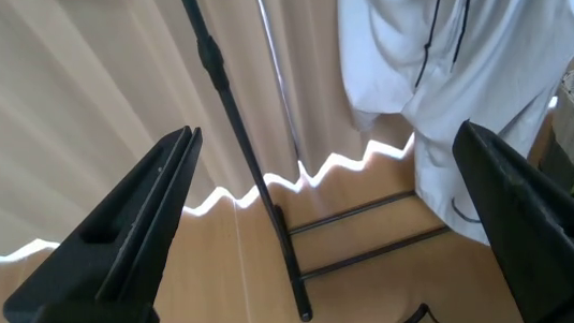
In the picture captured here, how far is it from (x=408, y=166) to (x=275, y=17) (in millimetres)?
764

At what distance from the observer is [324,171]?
125.1 centimetres

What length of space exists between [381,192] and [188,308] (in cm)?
71.4

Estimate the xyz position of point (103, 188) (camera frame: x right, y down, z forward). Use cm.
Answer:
(-54.0, 7.8, 104.4)

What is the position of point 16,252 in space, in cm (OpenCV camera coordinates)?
(-93.7, 31.6, 124.2)

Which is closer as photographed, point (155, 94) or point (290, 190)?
point (155, 94)

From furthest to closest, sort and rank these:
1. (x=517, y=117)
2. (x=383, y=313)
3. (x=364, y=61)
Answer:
(x=383, y=313) → (x=364, y=61) → (x=517, y=117)

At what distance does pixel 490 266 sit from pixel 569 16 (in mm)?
881

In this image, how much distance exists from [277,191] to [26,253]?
35.73 inches

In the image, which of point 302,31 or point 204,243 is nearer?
point 302,31

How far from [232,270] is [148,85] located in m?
0.627

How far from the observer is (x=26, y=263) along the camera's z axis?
1271 millimetres

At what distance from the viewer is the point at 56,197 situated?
1038 mm

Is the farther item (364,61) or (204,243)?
(204,243)

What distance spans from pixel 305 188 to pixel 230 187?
264mm

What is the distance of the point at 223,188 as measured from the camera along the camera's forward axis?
114.4 centimetres

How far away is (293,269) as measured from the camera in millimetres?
1033

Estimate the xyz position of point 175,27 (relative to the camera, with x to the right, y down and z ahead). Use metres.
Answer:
(-0.220, -0.264, 0.686)

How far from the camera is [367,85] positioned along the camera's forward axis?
68.1 centimetres

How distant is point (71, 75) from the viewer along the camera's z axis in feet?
2.377

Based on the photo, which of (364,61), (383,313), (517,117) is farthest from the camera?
(383,313)

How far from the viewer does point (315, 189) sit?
1.228 metres

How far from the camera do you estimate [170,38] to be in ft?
2.277
